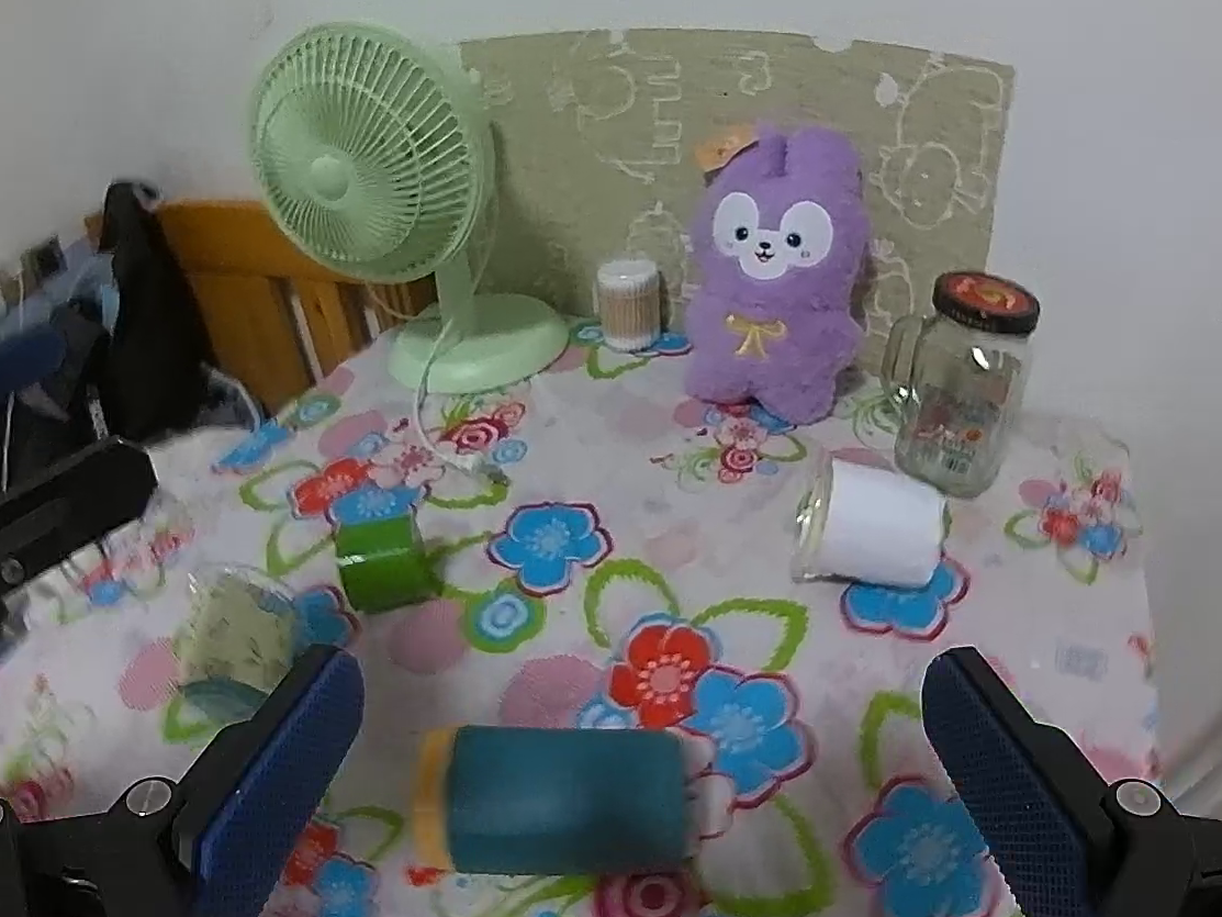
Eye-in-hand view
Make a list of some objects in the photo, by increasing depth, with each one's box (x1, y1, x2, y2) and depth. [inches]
- teal cylinder: [413, 726, 691, 875], 9.3 in
- white cylindrical container: [793, 454, 945, 589], 13.8 in
- green tape roll: [335, 513, 439, 613], 14.2 in
- glass mason jar: [881, 271, 1040, 499], 15.6 in
- green desk fan: [251, 24, 568, 393], 16.0 in
- purple plush toy: [686, 126, 871, 424], 18.3 in
- white cylindrical container: [594, 258, 662, 353], 22.9 in
- black bag: [99, 180, 212, 443], 33.7 in

